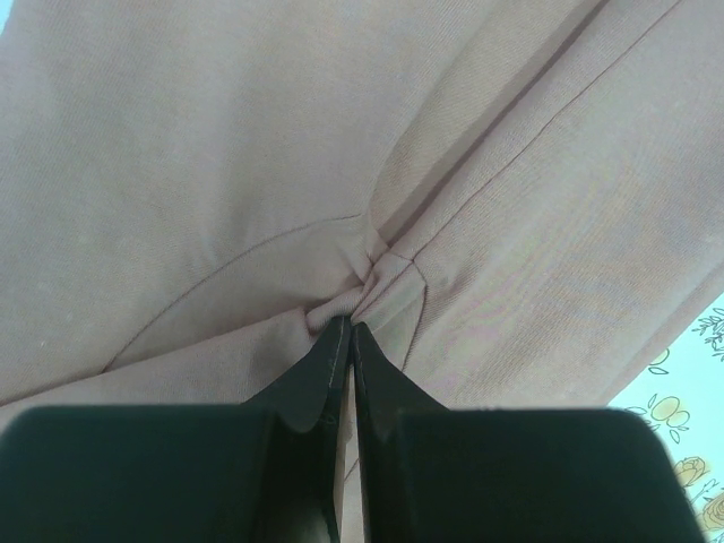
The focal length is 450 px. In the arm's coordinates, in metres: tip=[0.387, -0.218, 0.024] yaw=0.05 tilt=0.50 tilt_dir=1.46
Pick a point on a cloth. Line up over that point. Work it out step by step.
Cloth: at (483, 178)
Spot straight below the gripper: (348, 328)
Gap right in the image ~ 0.042 m
Gap up in the image ~ 0.049 m
Image right, in the arm's axes = (cos(yaw), sin(yaw)) = (cos(0.05), sin(0.05)) = (0.999, 0.050)
Image up, in the arm's axes = (-sin(yaw), cos(yaw)) = (-0.050, 0.999)
Move = gap right * image right + gap up * image up = 0.042 * (0.999, 0.050) + 0.049 * (-0.050, 0.999) = (0.040, 0.051) m
Target = tip + move = (0.387, -0.218) + (0.040, 0.051) = (0.427, -0.167) m
Distance to move = sqrt(0.040**2 + 0.051**2) = 0.065 m
Already lined up (within 0.02 m)? 0.065 >= 0.02, so no
